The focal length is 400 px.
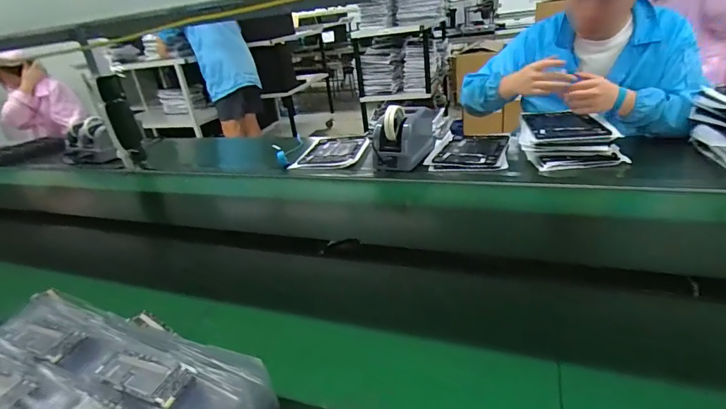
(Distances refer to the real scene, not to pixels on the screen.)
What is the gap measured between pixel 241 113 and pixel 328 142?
145.5 cm

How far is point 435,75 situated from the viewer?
8.741ft

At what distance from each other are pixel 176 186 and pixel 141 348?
116.4 cm

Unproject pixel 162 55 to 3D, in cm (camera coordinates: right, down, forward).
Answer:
(-126.4, -94.0, 254.2)

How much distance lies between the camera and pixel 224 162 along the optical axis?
2756 millimetres

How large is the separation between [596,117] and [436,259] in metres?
0.636

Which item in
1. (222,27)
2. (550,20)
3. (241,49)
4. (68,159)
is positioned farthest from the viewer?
(241,49)

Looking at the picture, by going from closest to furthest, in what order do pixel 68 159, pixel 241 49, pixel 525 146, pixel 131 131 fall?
pixel 525 146 < pixel 131 131 < pixel 68 159 < pixel 241 49

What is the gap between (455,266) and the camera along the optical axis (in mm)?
854

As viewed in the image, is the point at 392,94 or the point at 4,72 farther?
the point at 392,94

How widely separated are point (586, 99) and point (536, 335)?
58.1cm

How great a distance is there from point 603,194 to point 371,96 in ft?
6.402

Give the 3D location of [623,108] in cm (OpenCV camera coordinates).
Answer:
(65.4, -24.2, 101.3)

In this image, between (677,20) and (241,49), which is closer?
(677,20)

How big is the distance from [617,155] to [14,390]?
115.3cm

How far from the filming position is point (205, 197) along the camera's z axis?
67.52 inches

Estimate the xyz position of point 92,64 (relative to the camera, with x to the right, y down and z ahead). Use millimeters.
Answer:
(-781, -404, 1165)

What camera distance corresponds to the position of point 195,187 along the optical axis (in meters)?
1.614

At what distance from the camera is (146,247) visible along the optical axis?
1.416 m

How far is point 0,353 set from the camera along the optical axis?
0.533 meters

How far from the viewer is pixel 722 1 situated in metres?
1.256

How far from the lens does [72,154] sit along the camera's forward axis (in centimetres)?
146.9

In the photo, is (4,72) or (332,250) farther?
(4,72)
